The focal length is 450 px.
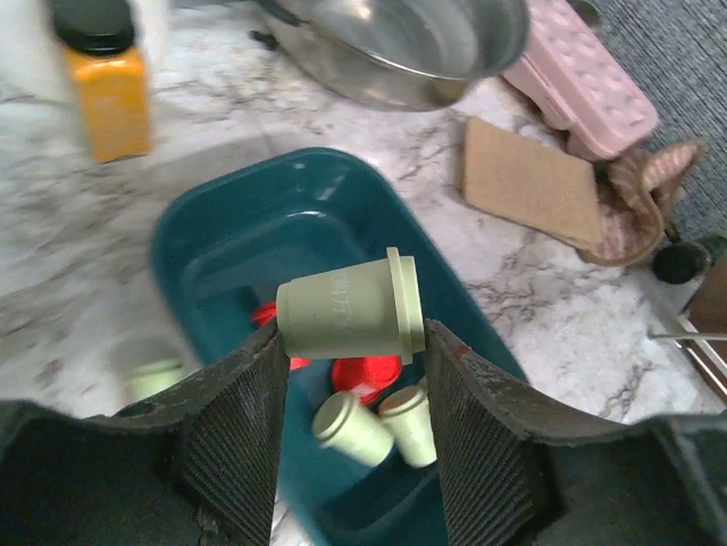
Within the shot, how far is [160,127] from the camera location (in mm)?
335

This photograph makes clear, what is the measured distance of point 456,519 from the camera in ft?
0.32

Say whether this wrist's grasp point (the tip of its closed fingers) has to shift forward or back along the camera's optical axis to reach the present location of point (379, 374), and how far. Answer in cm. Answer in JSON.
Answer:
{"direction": "forward", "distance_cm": 12.4}

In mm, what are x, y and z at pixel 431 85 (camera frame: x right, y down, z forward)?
(56, -155, 364)

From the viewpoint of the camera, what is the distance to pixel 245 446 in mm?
96

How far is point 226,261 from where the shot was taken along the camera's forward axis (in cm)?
30.7

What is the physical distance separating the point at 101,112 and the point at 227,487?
0.26 meters

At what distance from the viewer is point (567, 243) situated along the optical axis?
447 mm

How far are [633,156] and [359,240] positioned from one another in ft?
1.07

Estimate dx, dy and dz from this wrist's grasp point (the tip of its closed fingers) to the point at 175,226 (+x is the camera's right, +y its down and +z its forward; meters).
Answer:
(-0.102, -0.045, 0.105)

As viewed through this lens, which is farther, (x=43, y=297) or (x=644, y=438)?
(x=43, y=297)

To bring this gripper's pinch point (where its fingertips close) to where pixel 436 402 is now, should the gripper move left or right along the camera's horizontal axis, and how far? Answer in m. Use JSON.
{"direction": "right", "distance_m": 0.027}

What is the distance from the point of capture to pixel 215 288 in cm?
29.8

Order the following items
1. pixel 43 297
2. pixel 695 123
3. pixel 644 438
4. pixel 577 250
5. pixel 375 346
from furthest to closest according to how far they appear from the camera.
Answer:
pixel 695 123
pixel 577 250
pixel 43 297
pixel 375 346
pixel 644 438

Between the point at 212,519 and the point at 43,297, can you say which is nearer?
the point at 212,519

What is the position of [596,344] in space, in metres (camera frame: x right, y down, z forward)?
(0.216, 0.064, 0.409)

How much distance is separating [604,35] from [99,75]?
580mm

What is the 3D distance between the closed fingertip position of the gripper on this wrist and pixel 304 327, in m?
0.02

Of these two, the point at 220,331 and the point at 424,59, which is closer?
the point at 220,331

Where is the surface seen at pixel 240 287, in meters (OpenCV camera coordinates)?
(-0.084, 0.009, 0.305)

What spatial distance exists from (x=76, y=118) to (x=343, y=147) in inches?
7.97

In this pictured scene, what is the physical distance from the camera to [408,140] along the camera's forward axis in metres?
0.42

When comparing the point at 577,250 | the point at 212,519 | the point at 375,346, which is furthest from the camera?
the point at 577,250

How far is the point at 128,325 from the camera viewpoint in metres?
0.27

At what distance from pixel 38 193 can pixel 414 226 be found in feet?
0.81

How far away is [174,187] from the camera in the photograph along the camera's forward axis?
0.32 meters

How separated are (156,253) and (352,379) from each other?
0.14m
